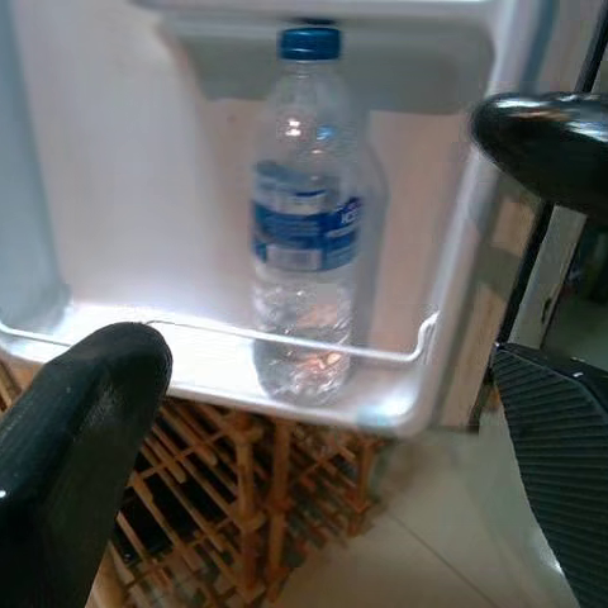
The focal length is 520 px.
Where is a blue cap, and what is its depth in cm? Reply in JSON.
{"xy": [303, 43], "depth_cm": 26.3}
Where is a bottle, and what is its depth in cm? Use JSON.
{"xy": [305, 203], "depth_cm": 30.6}
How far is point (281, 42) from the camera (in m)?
0.269
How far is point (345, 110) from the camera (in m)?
0.292
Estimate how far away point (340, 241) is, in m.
0.317
